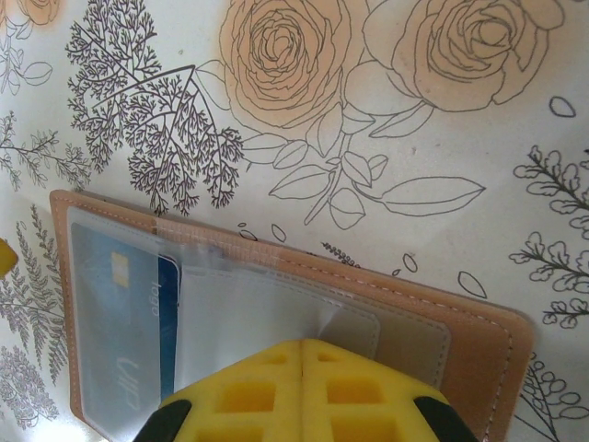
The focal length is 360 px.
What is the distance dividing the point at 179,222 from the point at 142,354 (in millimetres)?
55

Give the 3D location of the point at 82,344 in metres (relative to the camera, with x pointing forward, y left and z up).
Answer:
(0.154, 0.093, -0.054)

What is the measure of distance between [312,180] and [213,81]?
39mm

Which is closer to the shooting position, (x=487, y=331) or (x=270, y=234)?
(x=487, y=331)

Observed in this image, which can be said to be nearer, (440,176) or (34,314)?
(440,176)

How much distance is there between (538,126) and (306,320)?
6.7cm

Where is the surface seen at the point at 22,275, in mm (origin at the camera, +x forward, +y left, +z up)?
(176, 136, -27)

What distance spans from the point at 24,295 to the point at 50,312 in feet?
0.08

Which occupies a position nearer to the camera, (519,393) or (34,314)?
(519,393)

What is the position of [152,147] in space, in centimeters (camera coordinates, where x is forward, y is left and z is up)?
(11.4, 4.6, 2.3)

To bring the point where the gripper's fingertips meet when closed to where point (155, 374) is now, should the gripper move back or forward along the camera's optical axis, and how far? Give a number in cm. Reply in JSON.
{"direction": "forward", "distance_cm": 3.4}

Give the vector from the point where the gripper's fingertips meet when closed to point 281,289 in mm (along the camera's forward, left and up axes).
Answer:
(3, 6, 17)

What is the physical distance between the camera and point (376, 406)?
6.1 centimetres

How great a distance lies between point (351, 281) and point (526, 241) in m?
0.04

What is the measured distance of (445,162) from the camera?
0.07 m

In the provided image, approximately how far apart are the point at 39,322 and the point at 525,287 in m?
0.21

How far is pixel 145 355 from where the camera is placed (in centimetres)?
12.9

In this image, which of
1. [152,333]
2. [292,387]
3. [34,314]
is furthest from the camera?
[34,314]

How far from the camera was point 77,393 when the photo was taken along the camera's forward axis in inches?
6.53

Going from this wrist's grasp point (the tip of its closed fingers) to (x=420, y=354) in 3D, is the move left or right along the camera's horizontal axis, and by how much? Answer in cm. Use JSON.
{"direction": "right", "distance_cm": 2.7}

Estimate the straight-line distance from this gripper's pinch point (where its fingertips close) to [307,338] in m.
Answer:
0.005

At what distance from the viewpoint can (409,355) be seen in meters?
0.08

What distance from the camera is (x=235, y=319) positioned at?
0.347 ft

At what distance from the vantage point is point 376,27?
0.07m

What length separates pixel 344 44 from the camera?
79mm

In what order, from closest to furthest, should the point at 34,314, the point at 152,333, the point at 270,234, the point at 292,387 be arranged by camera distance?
the point at 292,387 < the point at 270,234 < the point at 152,333 < the point at 34,314

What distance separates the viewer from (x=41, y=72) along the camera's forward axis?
13.6cm
